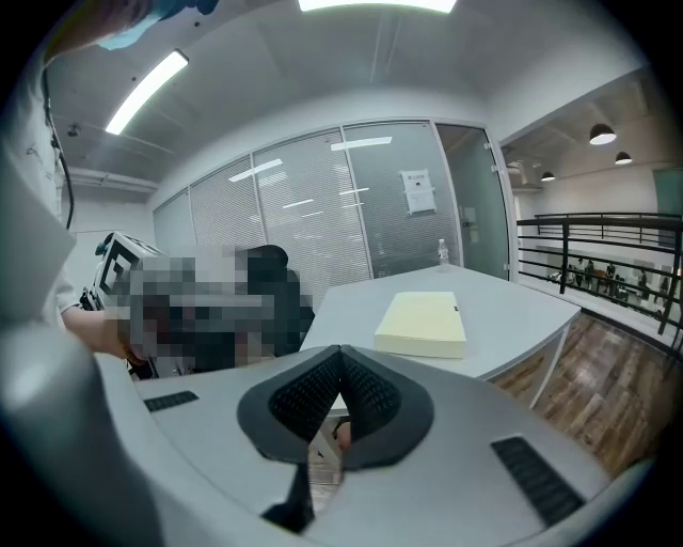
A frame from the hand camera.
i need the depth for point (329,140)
About 149 centimeters

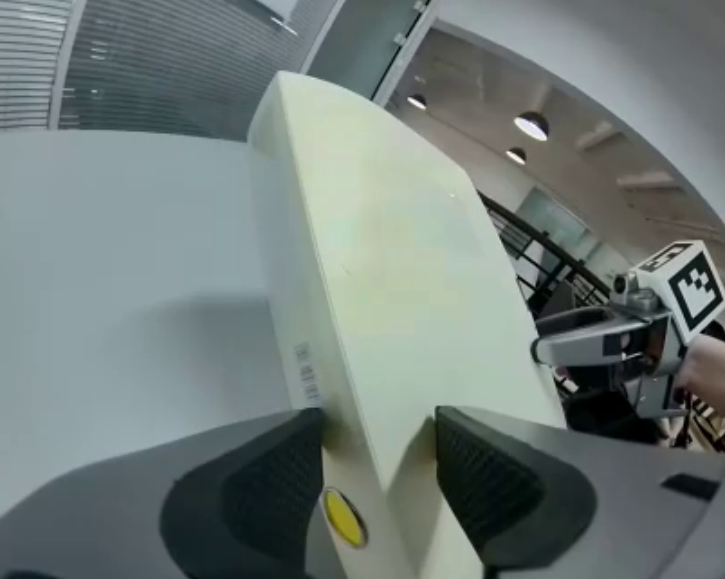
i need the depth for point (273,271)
About 12 centimeters

